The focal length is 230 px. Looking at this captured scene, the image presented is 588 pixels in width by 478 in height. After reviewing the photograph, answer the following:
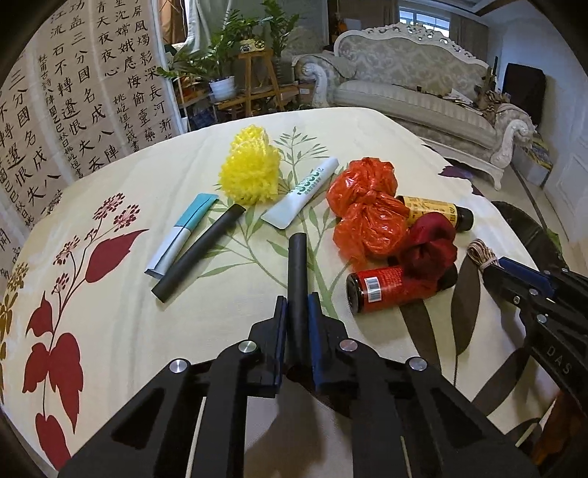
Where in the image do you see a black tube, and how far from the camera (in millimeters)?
[297,265], 138 millimeters

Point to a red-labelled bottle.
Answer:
[382, 289]

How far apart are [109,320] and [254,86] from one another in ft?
4.701

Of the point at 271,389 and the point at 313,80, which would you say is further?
the point at 313,80

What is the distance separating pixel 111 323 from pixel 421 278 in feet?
0.689

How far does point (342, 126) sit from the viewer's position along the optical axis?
1.000ft

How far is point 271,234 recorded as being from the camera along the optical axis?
0.548ft

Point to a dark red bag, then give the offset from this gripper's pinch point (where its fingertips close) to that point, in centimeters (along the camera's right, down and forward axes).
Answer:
[426,250], offset (6.2, -3.3, -3.6)

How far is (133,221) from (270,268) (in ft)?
0.550

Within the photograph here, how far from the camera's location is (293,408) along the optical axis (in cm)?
9.2

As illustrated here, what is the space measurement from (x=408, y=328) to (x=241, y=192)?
15.3cm

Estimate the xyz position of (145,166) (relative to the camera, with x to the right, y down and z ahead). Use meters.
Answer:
(-0.239, -0.127, 0.280)

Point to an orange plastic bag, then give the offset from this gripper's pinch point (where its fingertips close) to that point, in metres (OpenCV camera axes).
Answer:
(364, 210), offset (0.043, -0.058, 0.007)

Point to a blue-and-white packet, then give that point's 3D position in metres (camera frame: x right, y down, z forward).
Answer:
(182, 234), at (-0.090, -0.010, 0.161)

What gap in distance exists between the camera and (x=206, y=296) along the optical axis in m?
0.136

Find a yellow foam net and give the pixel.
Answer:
[250,171]

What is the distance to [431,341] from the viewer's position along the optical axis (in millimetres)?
107

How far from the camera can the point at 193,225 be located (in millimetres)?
170

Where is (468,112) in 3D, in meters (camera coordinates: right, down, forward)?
(1.217, -0.958, 1.032)

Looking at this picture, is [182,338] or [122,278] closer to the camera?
[182,338]

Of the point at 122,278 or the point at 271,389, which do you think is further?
the point at 122,278

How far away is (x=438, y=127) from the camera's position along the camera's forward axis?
1.179 meters

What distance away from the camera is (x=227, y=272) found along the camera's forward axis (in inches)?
5.80
